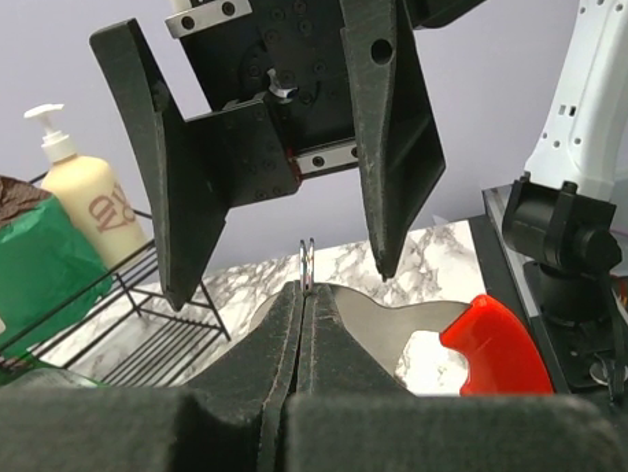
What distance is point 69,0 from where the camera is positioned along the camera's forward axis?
0.73 m

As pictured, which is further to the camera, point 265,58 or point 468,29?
point 468,29

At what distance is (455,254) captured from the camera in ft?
2.29

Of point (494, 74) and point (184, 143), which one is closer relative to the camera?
point (184, 143)

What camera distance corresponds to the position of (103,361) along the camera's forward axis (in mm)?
722

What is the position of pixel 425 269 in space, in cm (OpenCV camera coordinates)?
(14.3, 4.3, 68.5)

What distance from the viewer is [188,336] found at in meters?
0.71

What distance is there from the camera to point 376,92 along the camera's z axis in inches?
7.45

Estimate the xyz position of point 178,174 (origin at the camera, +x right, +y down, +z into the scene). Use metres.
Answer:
(-0.057, -0.026, 0.228)

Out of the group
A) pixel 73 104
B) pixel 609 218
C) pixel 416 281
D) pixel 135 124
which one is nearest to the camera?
pixel 135 124

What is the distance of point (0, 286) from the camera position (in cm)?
47.4

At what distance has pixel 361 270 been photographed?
72.8 centimetres

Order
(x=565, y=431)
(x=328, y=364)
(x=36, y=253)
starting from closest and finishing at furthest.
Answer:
1. (x=565, y=431)
2. (x=328, y=364)
3. (x=36, y=253)

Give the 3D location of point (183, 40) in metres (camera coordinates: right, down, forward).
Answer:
(-0.058, -0.087, 0.239)

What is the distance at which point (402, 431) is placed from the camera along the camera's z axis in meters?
0.03

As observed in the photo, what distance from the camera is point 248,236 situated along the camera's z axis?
2.851 ft

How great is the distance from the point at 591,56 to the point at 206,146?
33.5cm

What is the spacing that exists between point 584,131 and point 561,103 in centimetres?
3.4

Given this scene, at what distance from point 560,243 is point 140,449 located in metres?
0.46

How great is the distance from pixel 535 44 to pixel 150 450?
76.9cm

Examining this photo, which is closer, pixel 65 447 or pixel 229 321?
pixel 65 447

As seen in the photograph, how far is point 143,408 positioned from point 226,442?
14 mm

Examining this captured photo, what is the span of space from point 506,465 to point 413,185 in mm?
197
